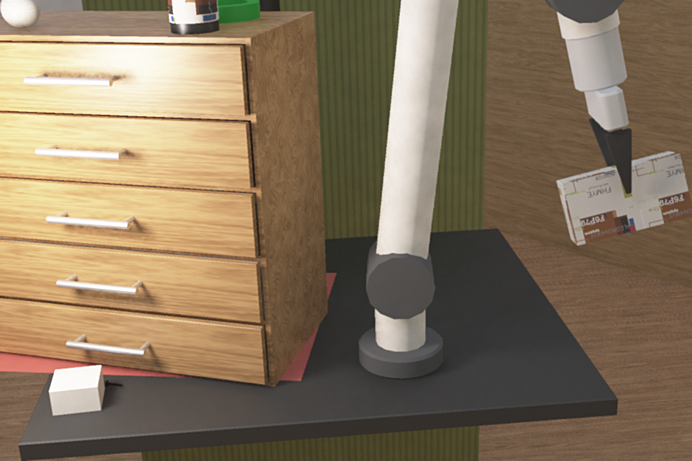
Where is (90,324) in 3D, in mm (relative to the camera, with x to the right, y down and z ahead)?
(-402, 148, 1436)

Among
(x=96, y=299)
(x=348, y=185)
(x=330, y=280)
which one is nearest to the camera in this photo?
(x=96, y=299)

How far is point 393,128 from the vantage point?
4.279ft

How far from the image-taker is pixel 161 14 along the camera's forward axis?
4.844 ft

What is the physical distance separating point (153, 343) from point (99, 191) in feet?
0.828

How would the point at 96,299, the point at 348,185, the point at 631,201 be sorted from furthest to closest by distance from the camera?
the point at 348,185
the point at 96,299
the point at 631,201

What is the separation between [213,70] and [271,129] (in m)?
0.126

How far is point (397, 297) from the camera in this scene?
1359 millimetres

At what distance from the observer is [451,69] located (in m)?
2.053

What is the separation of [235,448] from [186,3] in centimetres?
140.9

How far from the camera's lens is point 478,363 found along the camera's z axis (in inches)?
56.58

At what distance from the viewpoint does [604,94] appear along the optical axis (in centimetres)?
124.2

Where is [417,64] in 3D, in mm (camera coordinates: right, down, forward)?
(98, -228, 1254)

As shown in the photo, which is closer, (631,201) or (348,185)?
(631,201)

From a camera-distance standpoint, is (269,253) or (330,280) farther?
(330,280)

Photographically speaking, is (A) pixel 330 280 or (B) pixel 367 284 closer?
(B) pixel 367 284

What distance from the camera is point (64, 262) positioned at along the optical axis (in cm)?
140.8

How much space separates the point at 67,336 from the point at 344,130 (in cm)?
86.1

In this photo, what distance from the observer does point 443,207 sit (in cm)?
216.7

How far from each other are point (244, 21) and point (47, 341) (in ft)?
1.980

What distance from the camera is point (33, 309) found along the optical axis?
1.459 metres

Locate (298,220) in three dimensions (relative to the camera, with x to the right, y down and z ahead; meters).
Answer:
(-0.075, -0.017, 1.441)

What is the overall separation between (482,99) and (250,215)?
957 millimetres
